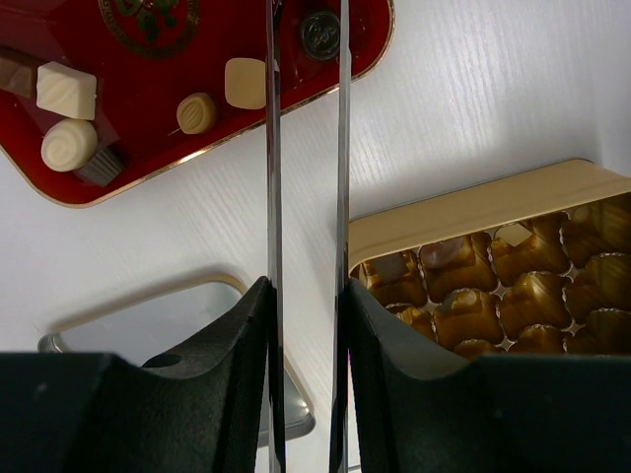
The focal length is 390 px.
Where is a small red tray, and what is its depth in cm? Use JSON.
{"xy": [148, 138], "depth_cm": 24.5}
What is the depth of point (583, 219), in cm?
25.1
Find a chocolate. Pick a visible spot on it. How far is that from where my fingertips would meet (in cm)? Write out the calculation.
Where the fingertips would meet: pixel (307, 286), depth ≈ 14.9 cm
Chocolate: pixel (66, 90), depth ≈ 21.8 cm
Forward = object depth - fingertip depth = 21.8 - 14.9 = 6.9 cm
Right of the fingertips ≈ -13.9 cm
Down from the fingertips ≈ -10.3 cm
Total distance = sqrt(forward^2 + right^2 + down^2) = sqrt(6.9^2 + (-13.9)^2 + (-10.3)^2) = 18.6 cm
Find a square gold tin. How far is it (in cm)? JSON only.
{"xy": [463, 207], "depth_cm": 23.9}
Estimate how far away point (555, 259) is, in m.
0.236
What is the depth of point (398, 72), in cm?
22.8
